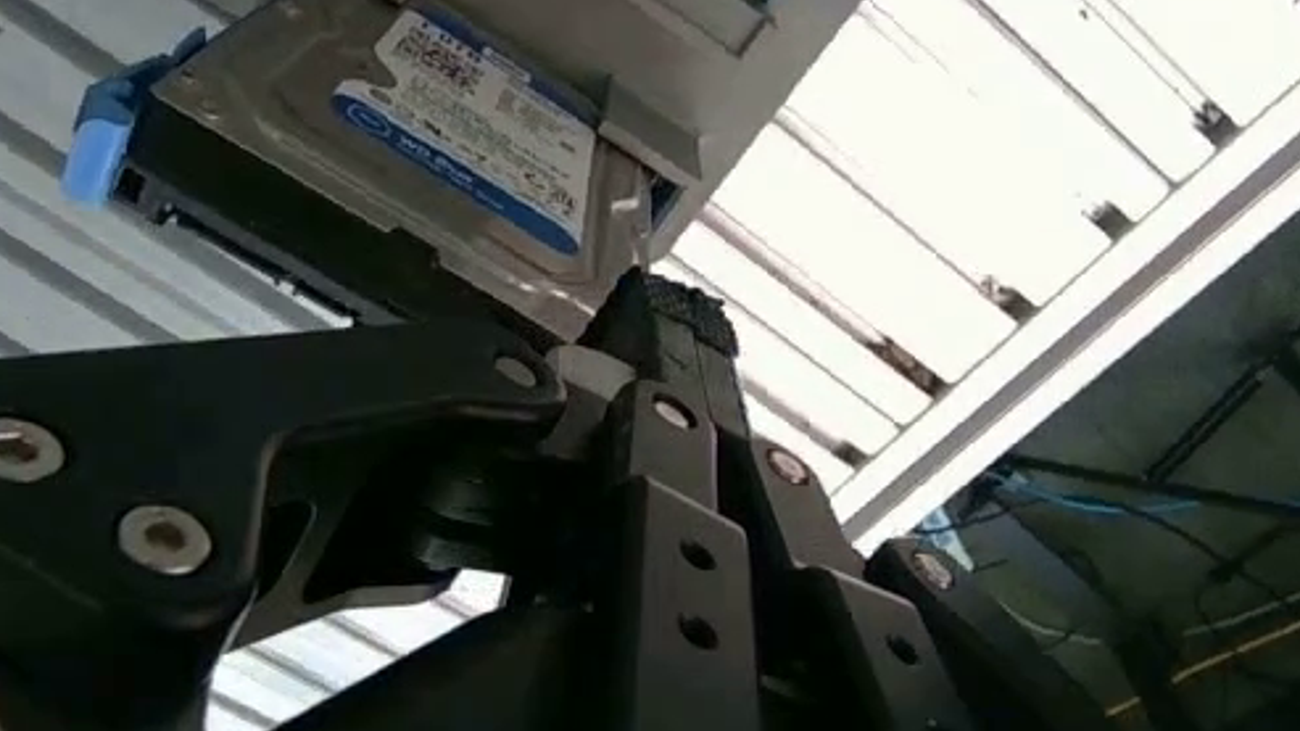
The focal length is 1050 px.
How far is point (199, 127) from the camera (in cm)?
17.4
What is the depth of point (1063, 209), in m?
0.337
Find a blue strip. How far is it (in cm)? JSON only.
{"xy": [349, 109], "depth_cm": 20.8}
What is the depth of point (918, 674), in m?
0.091
